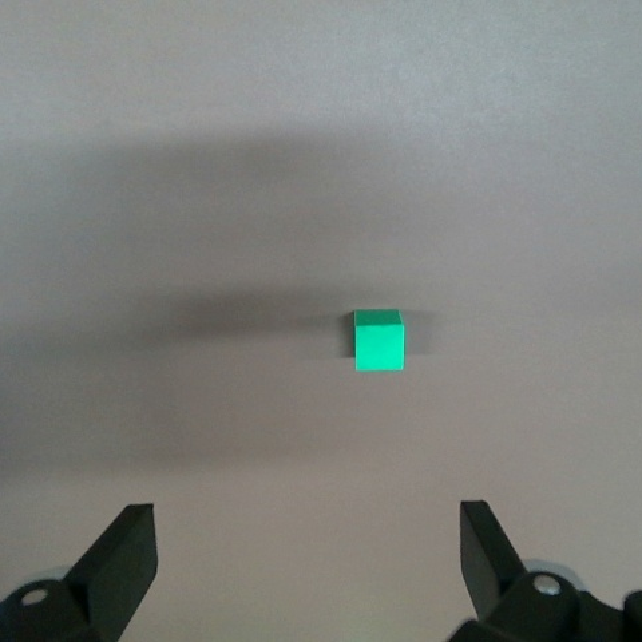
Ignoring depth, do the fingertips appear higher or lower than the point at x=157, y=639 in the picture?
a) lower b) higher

b) higher

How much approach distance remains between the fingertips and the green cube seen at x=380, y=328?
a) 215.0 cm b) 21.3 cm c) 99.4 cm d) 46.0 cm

b) 21.3 cm

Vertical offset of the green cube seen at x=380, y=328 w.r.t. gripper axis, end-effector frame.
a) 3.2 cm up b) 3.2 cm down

a) 3.2 cm up

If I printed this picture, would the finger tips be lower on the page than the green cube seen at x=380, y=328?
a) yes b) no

a) yes

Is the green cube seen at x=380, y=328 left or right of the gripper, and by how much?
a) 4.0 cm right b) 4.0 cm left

a) 4.0 cm right

